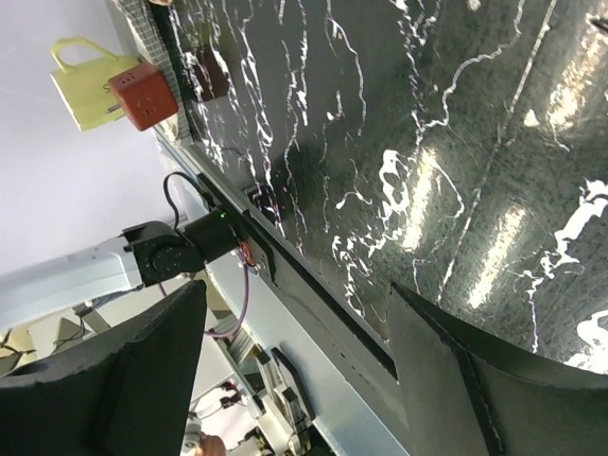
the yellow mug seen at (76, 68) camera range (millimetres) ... 530
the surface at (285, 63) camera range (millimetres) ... 287
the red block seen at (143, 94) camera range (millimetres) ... 488
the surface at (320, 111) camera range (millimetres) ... 280
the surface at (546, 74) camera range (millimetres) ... 148
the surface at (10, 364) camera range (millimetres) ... 907
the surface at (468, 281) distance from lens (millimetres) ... 238
